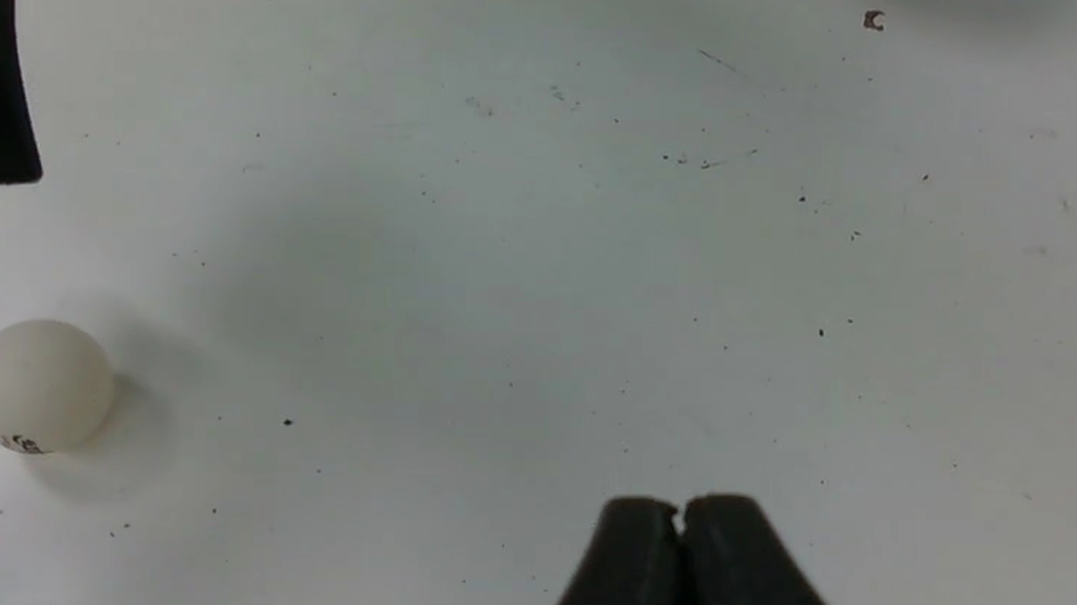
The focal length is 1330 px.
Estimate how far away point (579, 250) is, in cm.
46.8
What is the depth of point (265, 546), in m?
0.414
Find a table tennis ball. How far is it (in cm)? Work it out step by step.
Pixel: (40, 383)
Opposite edges: (30, 321), (50, 450)
Span in the image = sqrt((50 - 30)^2 + (450 - 321)^2) = 131 px
Actual span ≈ 4.0 cm
Distance = focal length * actual span / span in the image = 1330 * 4.0 / 131 = 40.6 cm
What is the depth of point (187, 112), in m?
0.488
